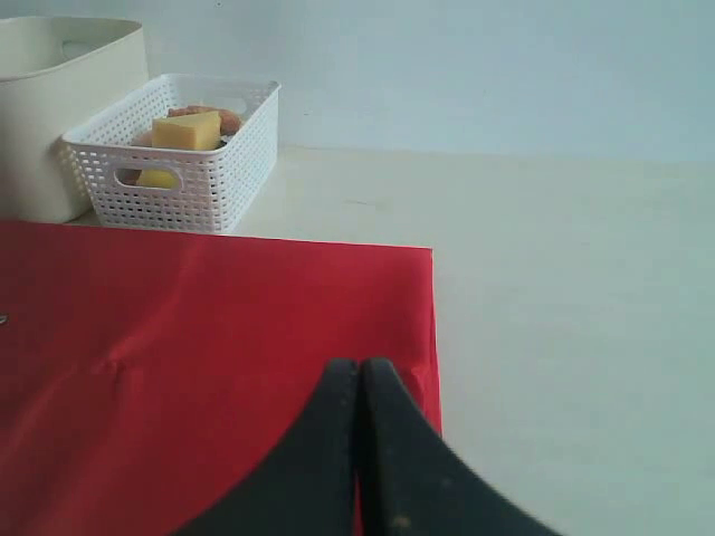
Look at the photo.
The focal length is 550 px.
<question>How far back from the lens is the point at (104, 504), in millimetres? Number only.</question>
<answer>286</answer>
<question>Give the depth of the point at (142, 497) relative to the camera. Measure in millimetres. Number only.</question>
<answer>289</answer>
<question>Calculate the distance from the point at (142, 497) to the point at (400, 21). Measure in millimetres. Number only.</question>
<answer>509</answer>
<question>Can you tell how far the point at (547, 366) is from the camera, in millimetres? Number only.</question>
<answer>378</answer>
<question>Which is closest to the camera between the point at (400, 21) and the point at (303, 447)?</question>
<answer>point at (303, 447)</answer>
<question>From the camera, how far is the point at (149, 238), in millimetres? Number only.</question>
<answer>476</answer>
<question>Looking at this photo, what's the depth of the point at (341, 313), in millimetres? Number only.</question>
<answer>405</answer>
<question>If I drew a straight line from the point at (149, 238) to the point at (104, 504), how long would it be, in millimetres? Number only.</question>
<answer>241</answer>
